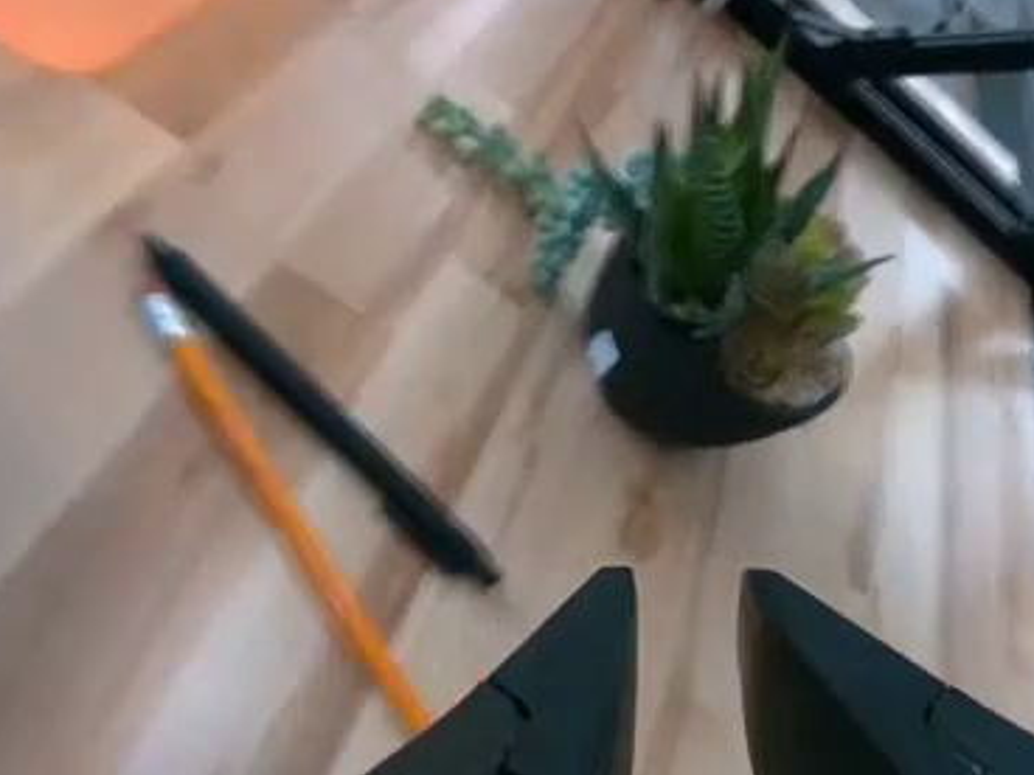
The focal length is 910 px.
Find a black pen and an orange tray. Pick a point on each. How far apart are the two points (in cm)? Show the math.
Black pen: at (417, 509), depth ≈ 27.7 cm
Orange tray: at (71, 1), depth ≈ 30.1 cm
Offset across the image ≈ 20.8 cm
Depth offset = 30.1 − 27.7 = 2.4 cm
Distance = √(offset across the image² + depth offset²) = √(20.8² + 2.4²) = 20.9 cm
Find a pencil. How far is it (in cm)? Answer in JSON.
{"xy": [214, 408], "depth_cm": 25.7}
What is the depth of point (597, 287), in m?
0.343
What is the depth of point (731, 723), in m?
0.318
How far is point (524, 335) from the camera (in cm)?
35.0
